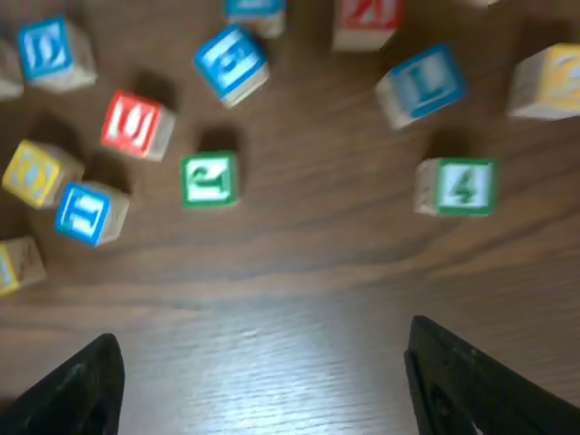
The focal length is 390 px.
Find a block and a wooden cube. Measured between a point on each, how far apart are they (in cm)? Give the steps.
Block: pixel (563, 77), depth ≈ 19.9 cm
Wooden cube: pixel (42, 168), depth ≈ 23.6 cm
Gap in the image plane ≈ 28.9 cm
Depth gap = 23.6 − 19.9 = 3.7 cm
Total distance = √(gap in the image plane² + depth gap²) = √(28.9² + 3.7²) = 29.1 cm
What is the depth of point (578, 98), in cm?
19.9
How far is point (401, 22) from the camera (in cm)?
23.4
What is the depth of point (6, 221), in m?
0.274
